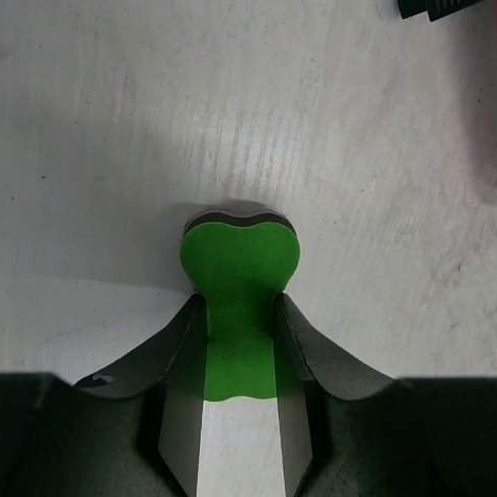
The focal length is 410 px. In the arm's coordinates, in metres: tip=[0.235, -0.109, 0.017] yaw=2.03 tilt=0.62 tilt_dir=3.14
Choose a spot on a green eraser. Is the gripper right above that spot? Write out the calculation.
Green eraser: at (239, 261)
Spot straight below the gripper: (241, 301)
Error right in the picture: about -0.004 m
Error up in the picture: about 0.020 m
Picture right, in the arm's axes = (cos(yaw), sin(yaw)) = (cos(2.03), sin(2.03)) = (-0.443, 0.896)
Picture up, in the arm's axes = (-sin(yaw), cos(yaw)) = (-0.896, -0.443)
Move = error right * picture right + error up * picture up = -0.004 * (-0.443, 0.896) + 0.020 * (-0.896, -0.443) = (-0.016, -0.012) m
Target = tip + move = (0.235, -0.109) + (-0.016, -0.012) = (0.219, -0.121) m
Distance to move = sqrt((-0.016)^2 + (-0.012)^2) = 0.02000 m
Lined up (within 0.02 m)? 0.02000 >= 0.02, so no
